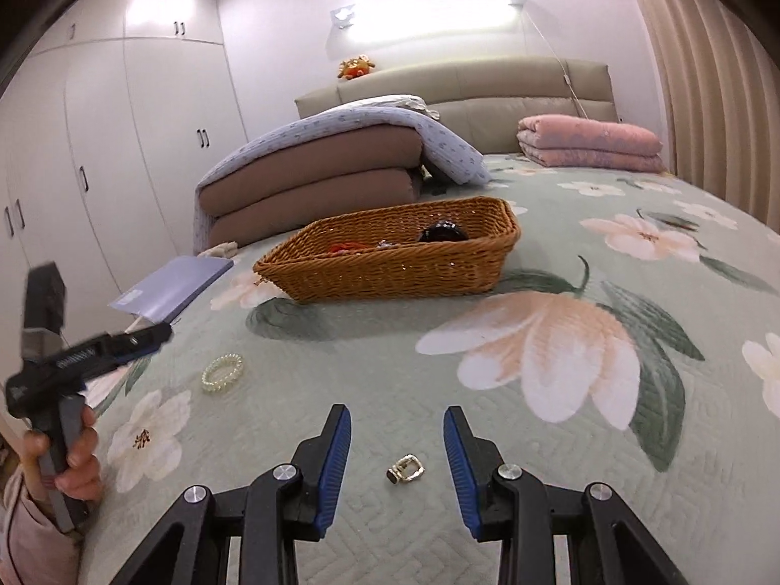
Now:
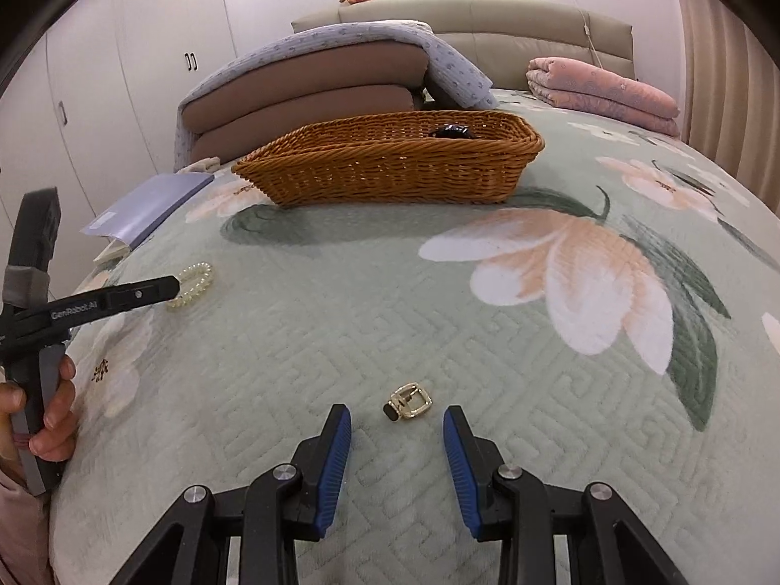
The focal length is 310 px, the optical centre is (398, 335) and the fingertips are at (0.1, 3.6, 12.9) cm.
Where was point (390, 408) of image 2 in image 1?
[390, 474]
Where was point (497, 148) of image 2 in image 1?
[478, 247]
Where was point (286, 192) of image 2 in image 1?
[302, 290]
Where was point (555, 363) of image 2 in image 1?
[527, 432]
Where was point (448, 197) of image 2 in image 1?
[442, 290]
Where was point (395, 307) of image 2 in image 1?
[398, 397]
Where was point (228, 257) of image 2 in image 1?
[254, 349]
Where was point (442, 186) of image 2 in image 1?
[435, 282]
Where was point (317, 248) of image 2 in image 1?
[332, 344]
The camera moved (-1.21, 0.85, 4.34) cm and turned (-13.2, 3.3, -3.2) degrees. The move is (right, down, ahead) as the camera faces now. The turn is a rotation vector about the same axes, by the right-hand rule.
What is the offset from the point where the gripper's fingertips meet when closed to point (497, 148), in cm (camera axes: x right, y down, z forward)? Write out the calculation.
Same point in image 1: (478, 247)
Lens distortion: too large to triangulate
Estimated depth ≈ 18.3 cm
Right of the camera ≈ 7.1 cm
Down from the camera ≈ -13.2 cm
From the fingertips = (right, down, depth) - fingertips = (7.1, -13.2, 18.3) - (0.1, 3.6, 12.9) = (7.0, -16.8, 5.4) cm
Is that point where the fingertips would close? no
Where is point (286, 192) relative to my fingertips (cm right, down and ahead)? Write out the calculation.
Same point in image 1: (302, 290)
Lens distortion: too large to triangulate
Estimated depth ≈ 27.0 cm
Right of the camera ≈ -11.1 cm
Down from the camera ≈ -14.1 cm
From the fingertips = (right, down, depth) - fingertips = (-11.1, -14.1, 27.0) - (0.1, 3.6, 12.9) = (-11.2, -17.7, 14.1) cm
Is that point where the fingertips would close? no
